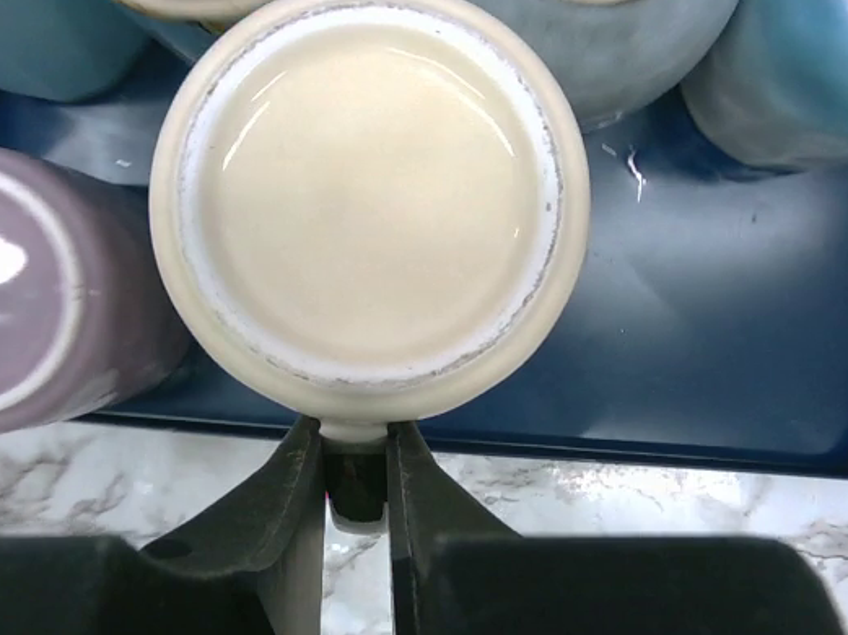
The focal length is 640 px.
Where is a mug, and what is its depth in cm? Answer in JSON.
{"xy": [371, 191], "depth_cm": 11.0}
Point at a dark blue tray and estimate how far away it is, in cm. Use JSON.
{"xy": [726, 334], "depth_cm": 24.9}
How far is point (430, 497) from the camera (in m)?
0.093
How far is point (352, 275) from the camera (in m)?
0.111
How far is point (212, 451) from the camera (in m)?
0.268
